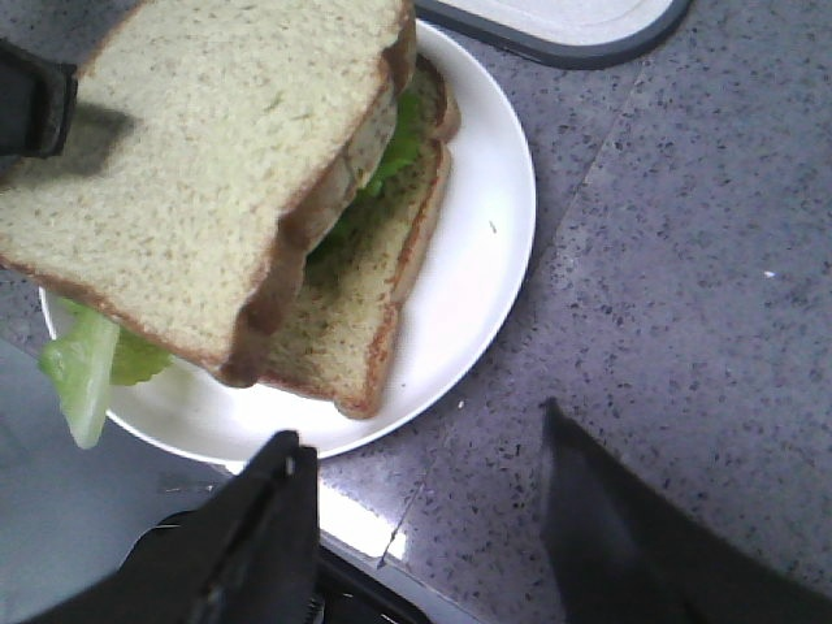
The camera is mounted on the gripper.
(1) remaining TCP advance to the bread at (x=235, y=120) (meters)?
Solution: 0.098 m
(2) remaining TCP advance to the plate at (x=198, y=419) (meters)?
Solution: 0.101 m
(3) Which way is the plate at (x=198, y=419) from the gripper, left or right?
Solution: left
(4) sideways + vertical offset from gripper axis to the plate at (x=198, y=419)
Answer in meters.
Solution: 0.080 m to the left / 0.051 m down
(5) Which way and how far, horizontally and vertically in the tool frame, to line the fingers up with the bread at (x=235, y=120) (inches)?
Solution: 2.2 in to the left / 2.1 in up
